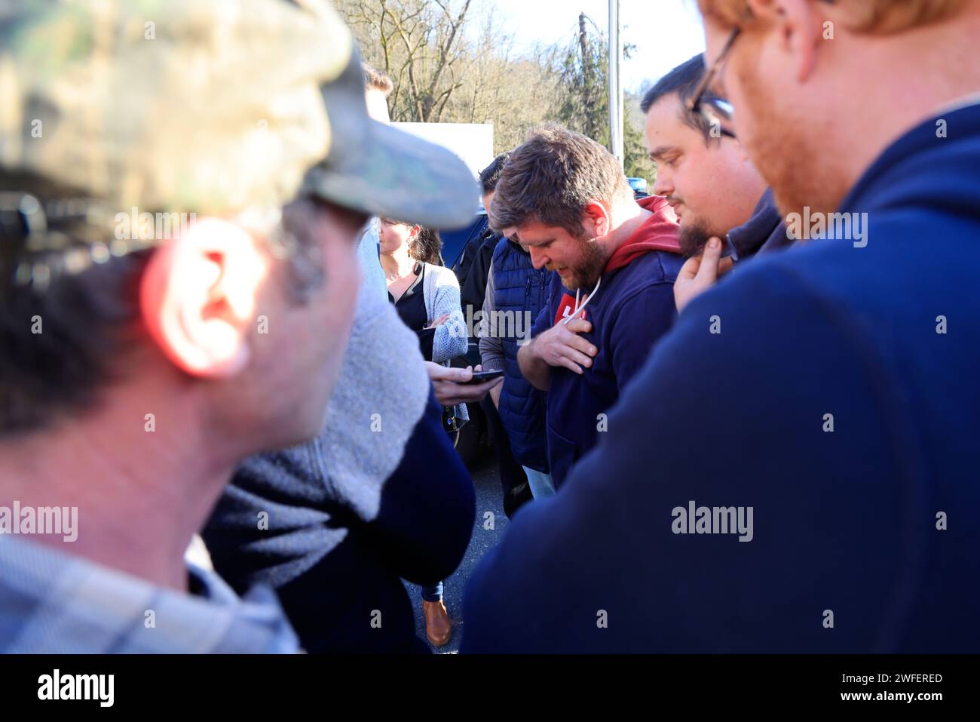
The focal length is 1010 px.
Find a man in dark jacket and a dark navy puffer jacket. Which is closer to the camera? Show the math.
Man in dark jacket: at (584, 260), depth ≈ 162.2 cm
Dark navy puffer jacket: at (516, 325), depth ≈ 199.4 cm
Compare the depths: 162.2 < 199.4
Closer: man in dark jacket
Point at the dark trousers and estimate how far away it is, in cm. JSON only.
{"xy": [506, 462], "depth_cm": 214.0}
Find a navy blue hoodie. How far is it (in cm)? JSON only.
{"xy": [611, 333], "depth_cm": 151.1}
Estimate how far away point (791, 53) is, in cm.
87.8
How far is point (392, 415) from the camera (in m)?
1.039
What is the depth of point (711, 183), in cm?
145.3
